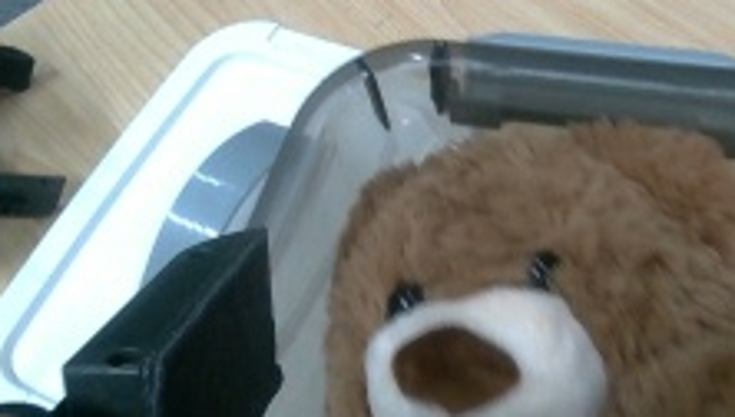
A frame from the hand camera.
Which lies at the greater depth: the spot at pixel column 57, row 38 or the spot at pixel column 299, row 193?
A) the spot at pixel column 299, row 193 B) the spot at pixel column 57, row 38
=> B) the spot at pixel column 57, row 38
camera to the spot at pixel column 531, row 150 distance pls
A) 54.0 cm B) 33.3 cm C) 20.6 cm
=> C) 20.6 cm
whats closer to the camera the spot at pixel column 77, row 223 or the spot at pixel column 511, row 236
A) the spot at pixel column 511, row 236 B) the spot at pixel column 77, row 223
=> A) the spot at pixel column 511, row 236
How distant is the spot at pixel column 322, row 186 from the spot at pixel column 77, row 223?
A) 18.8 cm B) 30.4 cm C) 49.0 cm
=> A) 18.8 cm
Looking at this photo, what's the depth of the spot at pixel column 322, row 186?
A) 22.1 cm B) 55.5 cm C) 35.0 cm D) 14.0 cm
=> A) 22.1 cm
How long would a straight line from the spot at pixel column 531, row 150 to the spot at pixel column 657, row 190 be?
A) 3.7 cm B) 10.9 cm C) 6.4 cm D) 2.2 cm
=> A) 3.7 cm
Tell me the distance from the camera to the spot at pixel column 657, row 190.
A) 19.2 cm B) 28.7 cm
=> A) 19.2 cm
